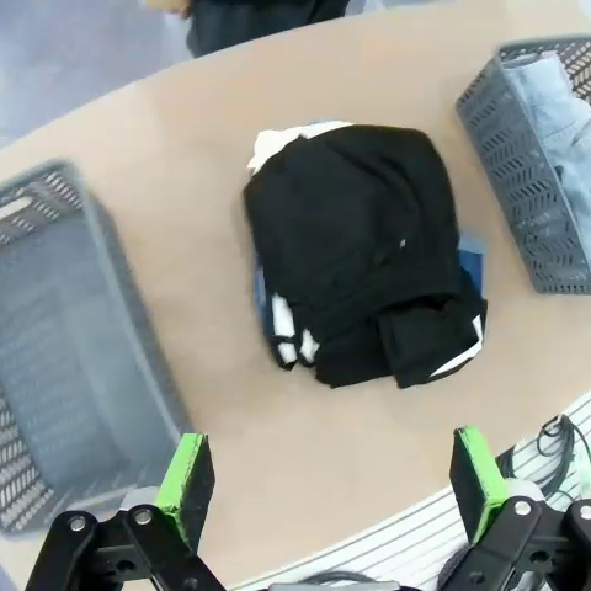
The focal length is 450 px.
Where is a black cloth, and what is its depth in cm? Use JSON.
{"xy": [351, 206], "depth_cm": 36.7}
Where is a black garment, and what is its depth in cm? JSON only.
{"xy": [222, 24], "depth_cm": 62.0}
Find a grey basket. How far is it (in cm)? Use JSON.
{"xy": [496, 120], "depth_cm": 45.1}
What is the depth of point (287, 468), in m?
0.467
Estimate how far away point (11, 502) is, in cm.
33.6
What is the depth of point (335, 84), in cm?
49.4
